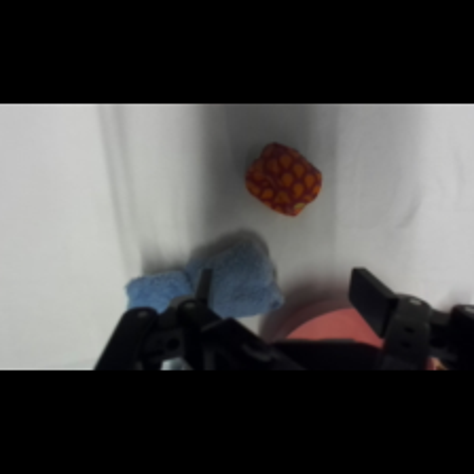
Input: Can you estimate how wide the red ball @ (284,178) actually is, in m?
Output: That'd be about 0.064 m.
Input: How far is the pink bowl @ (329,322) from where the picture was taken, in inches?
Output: That's 12.3 in.
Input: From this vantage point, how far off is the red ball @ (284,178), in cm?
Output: Maybe 23.0 cm.
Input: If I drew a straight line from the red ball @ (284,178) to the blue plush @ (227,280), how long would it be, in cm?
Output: About 11.1 cm, straight-line.
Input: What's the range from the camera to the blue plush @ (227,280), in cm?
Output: Estimated at 25.4 cm.
